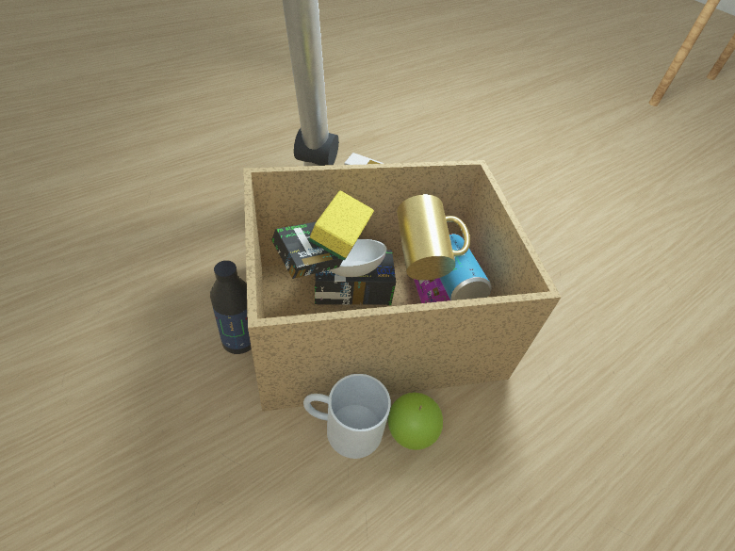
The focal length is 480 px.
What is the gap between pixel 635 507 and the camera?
2.197ft

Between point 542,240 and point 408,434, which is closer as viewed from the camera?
point 408,434

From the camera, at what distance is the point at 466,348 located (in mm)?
682

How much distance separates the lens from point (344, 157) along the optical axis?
3.771 feet

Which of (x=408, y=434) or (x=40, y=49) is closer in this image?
(x=408, y=434)

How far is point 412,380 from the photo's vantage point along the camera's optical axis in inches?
28.52

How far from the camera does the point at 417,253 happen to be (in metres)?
0.700

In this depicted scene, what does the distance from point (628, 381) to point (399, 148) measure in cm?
73.3

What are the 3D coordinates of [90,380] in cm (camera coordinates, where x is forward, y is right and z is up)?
(72.0, -41.7, -15.9)

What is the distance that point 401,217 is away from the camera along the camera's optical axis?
0.749 meters

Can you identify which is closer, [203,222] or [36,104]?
[203,222]

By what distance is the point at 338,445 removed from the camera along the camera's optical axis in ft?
2.175

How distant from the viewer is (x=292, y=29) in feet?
2.145

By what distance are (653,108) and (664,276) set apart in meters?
0.757

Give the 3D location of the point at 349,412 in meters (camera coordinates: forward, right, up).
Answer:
(0.720, -0.028, -0.207)

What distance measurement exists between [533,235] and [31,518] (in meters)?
0.971

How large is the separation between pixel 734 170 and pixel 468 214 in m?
0.915
